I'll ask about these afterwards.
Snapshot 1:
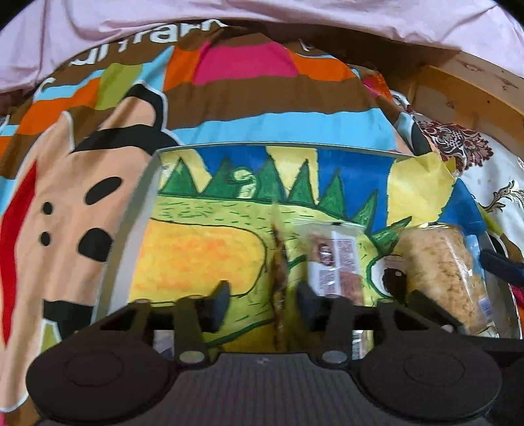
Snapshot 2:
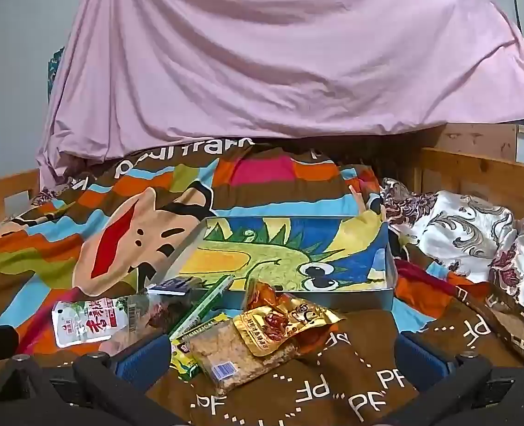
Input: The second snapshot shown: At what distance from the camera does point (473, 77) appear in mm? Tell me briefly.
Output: Measured from the camera, point (473, 77) is 705 mm away.
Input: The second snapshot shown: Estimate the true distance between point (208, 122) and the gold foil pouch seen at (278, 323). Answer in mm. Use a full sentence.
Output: Taking depth into account, point (208, 122) and the gold foil pouch seen at (278, 323) are 692 mm apart.
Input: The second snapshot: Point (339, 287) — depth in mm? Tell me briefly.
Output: Along the camera's viewing axis, point (339, 287) is 476 mm out.
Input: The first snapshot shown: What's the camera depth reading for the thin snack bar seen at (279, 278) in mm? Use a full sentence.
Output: As far as I can tell, the thin snack bar seen at (279, 278) is 173 mm from the camera.
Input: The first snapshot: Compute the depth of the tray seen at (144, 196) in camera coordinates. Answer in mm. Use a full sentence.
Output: The z-distance from the camera to the tray seen at (144, 196) is 218 mm.
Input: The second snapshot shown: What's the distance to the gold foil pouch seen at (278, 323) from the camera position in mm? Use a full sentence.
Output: The depth of the gold foil pouch seen at (278, 323) is 349 mm.
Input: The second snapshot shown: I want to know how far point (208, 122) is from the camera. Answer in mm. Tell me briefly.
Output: The picture puts point (208, 122) at a depth of 914 mm.
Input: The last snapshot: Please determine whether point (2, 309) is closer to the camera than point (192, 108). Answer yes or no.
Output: Yes.
